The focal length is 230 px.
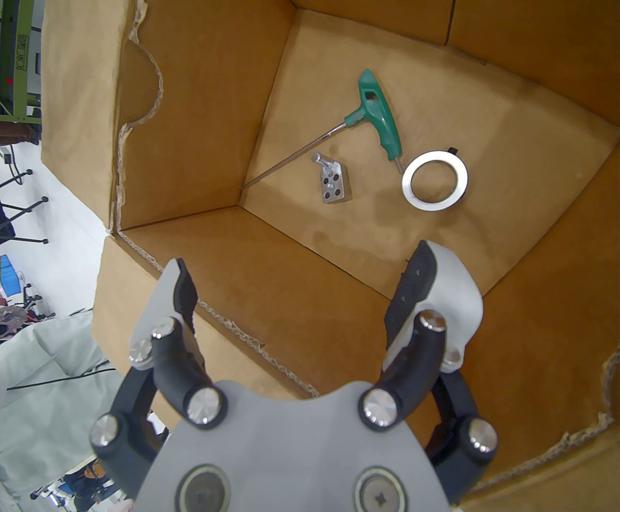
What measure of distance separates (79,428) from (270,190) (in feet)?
2.77

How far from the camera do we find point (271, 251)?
25.6 cm

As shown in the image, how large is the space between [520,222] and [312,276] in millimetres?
193

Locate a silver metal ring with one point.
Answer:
[406, 181]

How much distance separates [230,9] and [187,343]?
0.24 metres

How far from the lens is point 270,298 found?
20.1 centimetres

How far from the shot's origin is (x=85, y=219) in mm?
1667

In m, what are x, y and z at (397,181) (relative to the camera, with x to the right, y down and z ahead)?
(0.090, -0.061, 0.216)

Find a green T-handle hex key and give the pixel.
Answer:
(380,120)

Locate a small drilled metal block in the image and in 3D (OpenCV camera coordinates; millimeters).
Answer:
[334,183], at (32, -63, 233)

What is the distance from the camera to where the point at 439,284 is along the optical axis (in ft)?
0.26

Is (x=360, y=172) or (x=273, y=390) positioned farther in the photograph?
(x=360, y=172)

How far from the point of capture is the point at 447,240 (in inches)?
8.28

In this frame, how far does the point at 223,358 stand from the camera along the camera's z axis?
0.515 feet

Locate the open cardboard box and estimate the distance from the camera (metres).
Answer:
(194, 97), 0.187 metres

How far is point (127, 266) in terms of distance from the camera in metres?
0.18

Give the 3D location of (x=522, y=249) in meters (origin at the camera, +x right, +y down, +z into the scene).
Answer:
(0.191, 0.005, 0.185)

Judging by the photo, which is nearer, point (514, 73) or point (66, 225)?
point (514, 73)

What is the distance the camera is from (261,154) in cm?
27.5

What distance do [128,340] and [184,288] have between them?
15.9 cm

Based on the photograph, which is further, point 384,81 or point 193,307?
point 384,81
